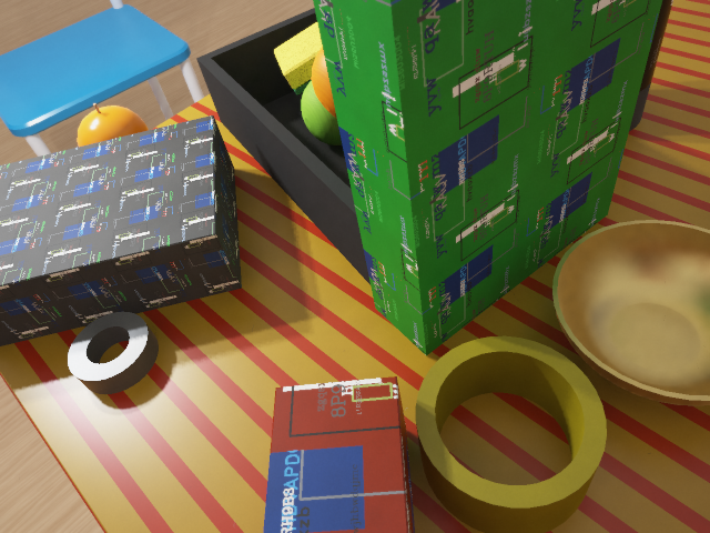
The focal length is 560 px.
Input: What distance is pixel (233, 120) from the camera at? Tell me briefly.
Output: About 0.555 metres.
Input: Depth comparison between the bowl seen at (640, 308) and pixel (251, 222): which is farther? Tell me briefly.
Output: The more distant is pixel (251, 222).
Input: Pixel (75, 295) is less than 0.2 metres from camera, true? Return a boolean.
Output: false
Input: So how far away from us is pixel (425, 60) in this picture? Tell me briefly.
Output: I'd say 0.230 metres.
